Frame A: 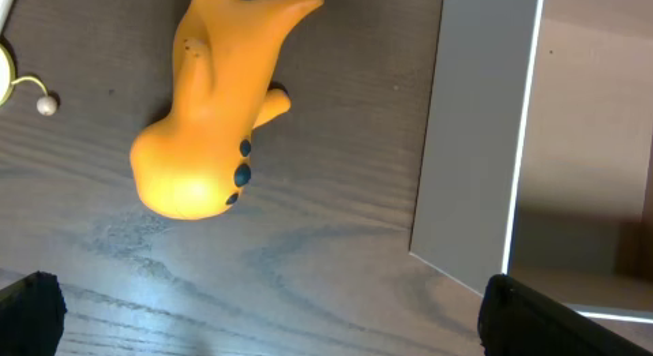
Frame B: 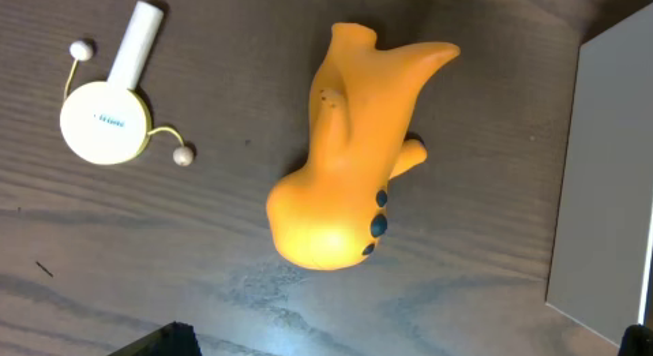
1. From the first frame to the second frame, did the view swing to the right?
no
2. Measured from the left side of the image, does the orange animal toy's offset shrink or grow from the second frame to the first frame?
shrink
